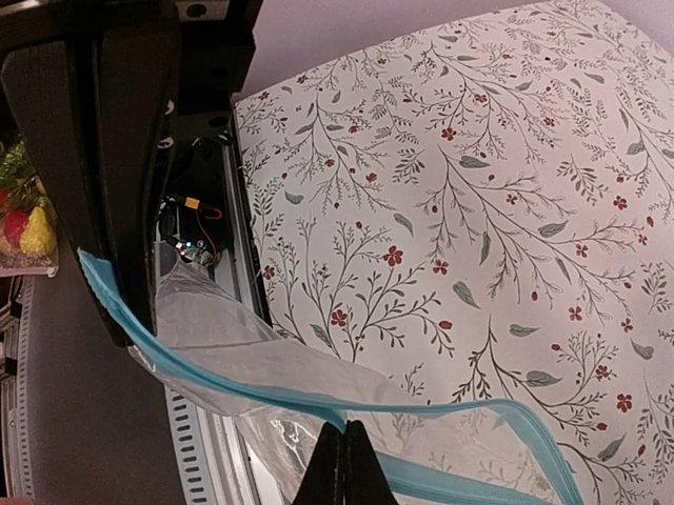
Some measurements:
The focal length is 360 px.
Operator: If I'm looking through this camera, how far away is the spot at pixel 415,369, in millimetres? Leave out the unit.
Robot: 286
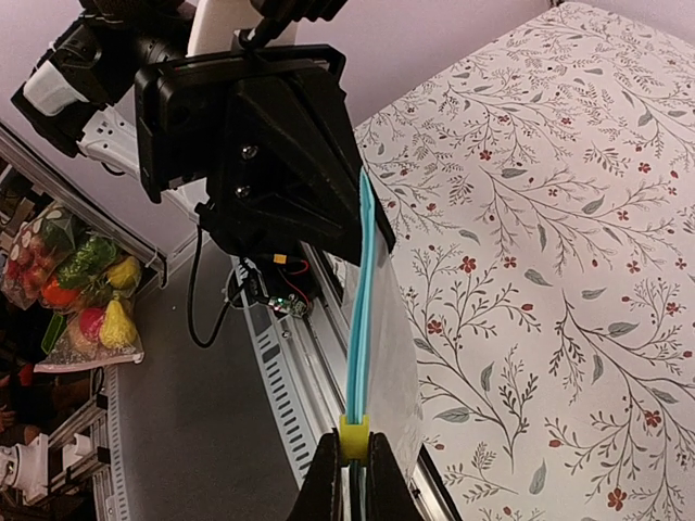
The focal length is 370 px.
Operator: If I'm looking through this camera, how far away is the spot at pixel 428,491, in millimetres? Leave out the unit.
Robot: 282
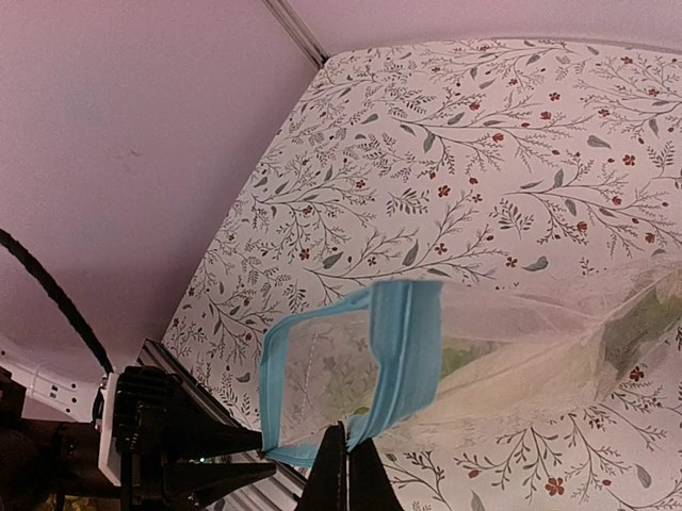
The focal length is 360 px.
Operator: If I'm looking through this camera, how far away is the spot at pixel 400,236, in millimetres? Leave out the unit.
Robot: 438
